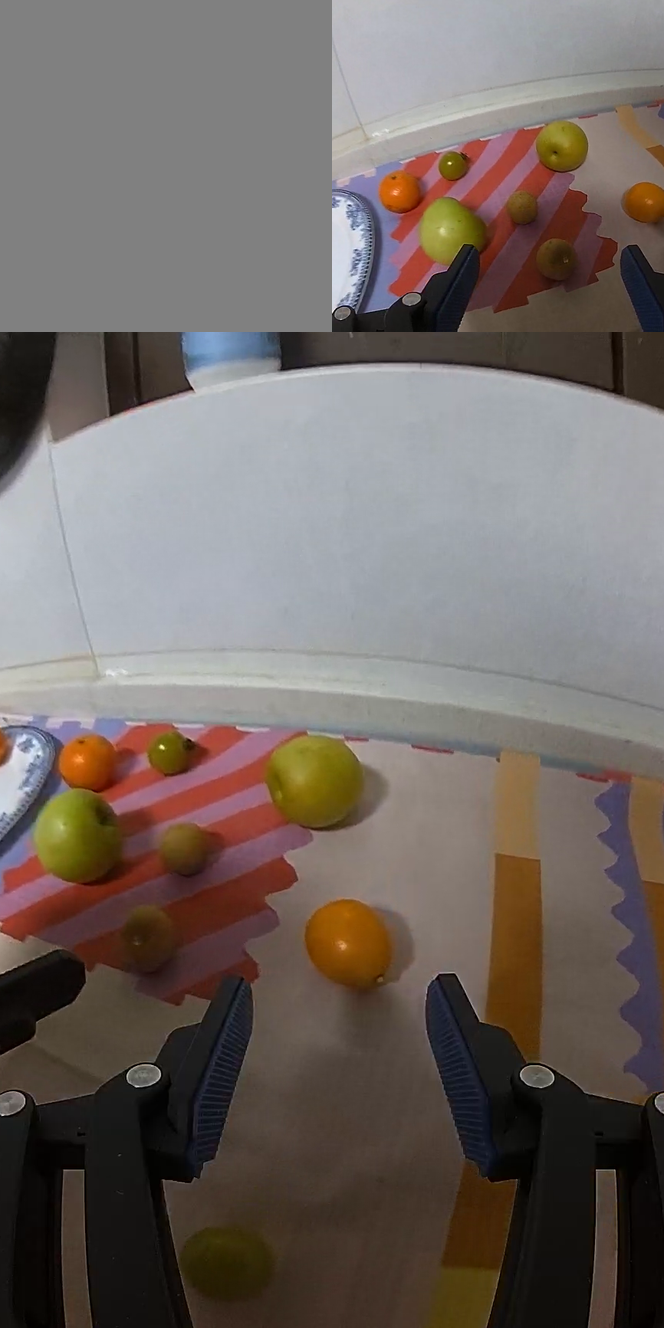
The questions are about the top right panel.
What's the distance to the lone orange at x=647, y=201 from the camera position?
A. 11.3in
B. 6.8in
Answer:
B
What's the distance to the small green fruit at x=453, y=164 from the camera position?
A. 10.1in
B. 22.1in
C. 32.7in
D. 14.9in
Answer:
A
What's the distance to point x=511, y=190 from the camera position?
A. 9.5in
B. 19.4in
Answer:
A
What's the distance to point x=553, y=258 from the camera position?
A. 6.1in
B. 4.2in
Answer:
A
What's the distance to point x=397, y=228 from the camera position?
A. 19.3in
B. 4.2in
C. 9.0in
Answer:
C
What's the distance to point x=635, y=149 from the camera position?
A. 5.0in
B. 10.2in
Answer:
B
